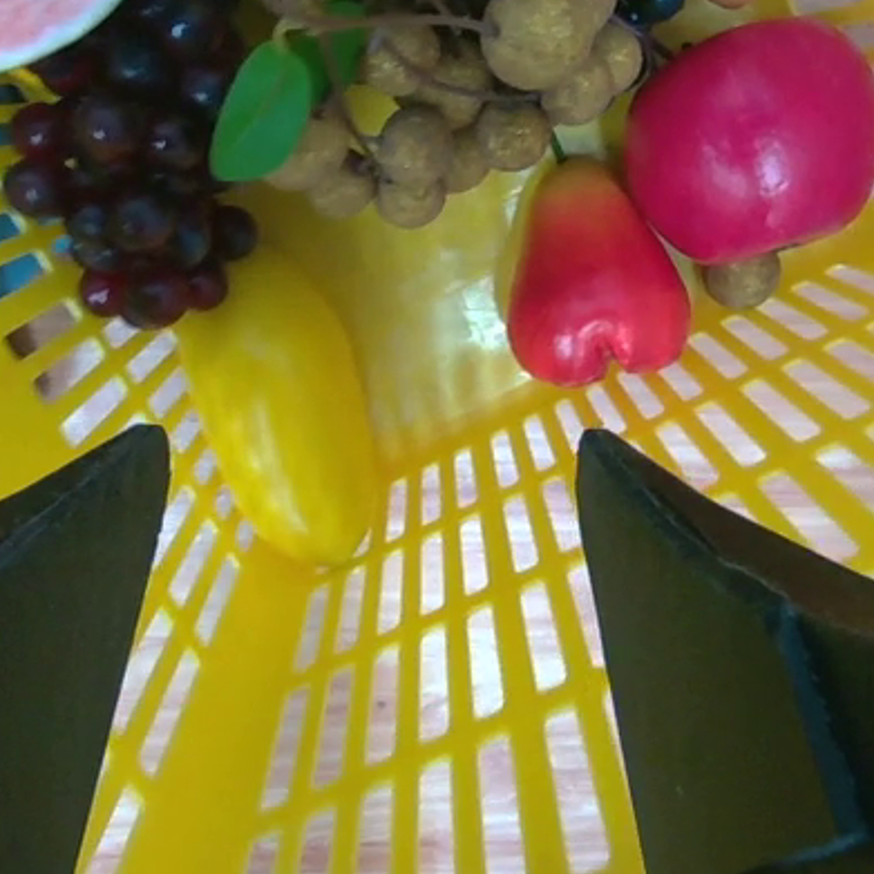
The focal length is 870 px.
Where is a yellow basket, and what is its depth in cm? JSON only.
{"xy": [396, 711], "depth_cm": 22.9}
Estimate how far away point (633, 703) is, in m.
0.11
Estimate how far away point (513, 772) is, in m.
0.19
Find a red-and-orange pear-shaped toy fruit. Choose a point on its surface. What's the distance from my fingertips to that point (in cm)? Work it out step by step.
Where the fingertips would meet: at (369, 450), depth ≈ 14.9 cm
Red-and-orange pear-shaped toy fruit: at (600, 298), depth ≈ 28.7 cm
Forward = object depth - fingertip depth = 28.7 - 14.9 = 13.8 cm
Right of the fingertips ≈ 7.0 cm
Down from the fingertips ≈ -3.2 cm
Straight-line distance = √(forward² + right² + down²) = √(13.8² + 7.0² + (-3.2)²) = 15.8 cm
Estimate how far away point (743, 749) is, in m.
0.08
